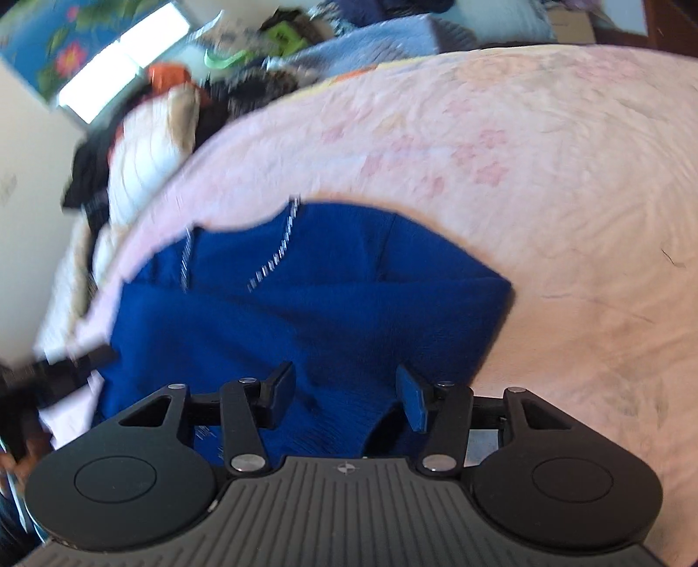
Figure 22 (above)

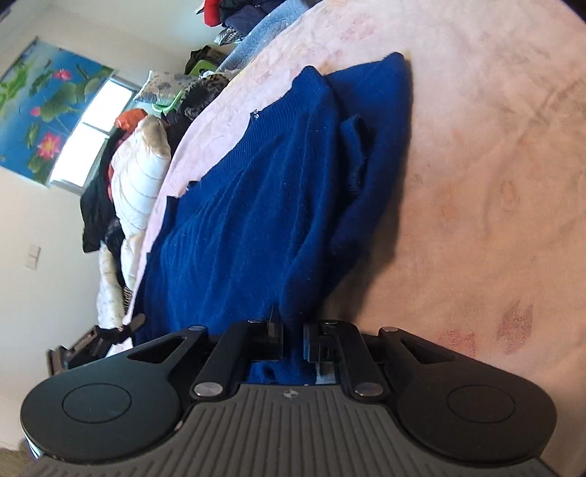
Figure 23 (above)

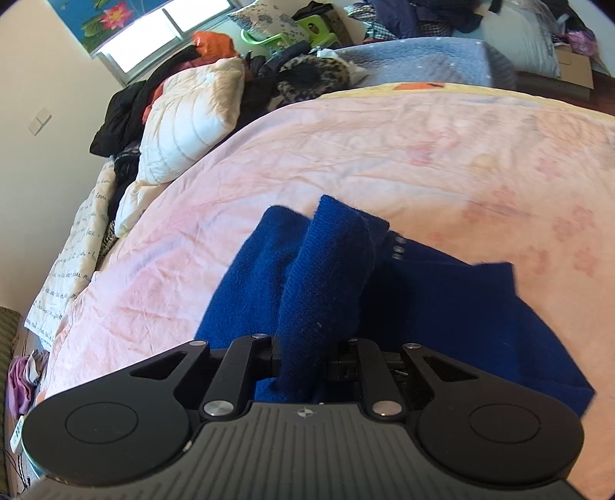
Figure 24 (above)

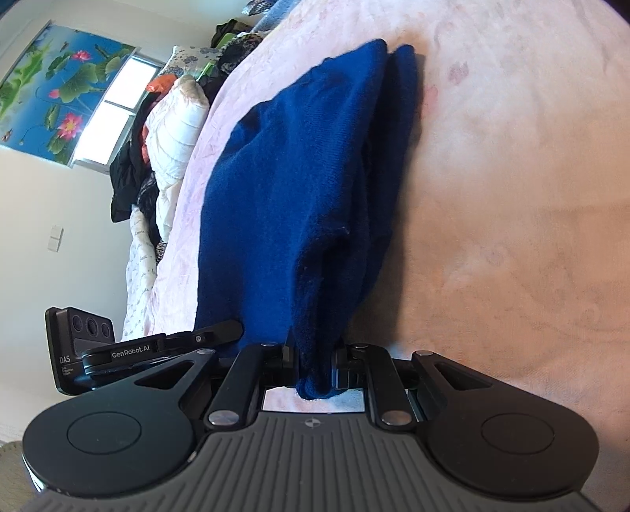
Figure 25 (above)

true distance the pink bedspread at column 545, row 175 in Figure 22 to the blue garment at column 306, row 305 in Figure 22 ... 7.0 inches
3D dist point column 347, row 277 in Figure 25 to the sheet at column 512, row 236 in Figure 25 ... 2.9 inches
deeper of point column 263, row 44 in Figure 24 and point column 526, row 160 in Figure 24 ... point column 263, row 44 in Figure 24
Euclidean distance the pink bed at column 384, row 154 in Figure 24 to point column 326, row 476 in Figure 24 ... 11.5 inches
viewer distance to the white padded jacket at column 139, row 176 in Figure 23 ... 24.3 inches
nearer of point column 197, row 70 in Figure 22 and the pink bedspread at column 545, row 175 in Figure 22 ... the pink bedspread at column 545, row 175 in Figure 22
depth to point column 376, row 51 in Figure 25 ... 6.5 inches
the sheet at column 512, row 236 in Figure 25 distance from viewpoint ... 3.9 inches
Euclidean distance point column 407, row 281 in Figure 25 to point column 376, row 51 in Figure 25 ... 6.3 inches
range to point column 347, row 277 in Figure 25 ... 5.1 inches
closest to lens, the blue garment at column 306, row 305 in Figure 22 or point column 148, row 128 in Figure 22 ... the blue garment at column 306, row 305 in Figure 22
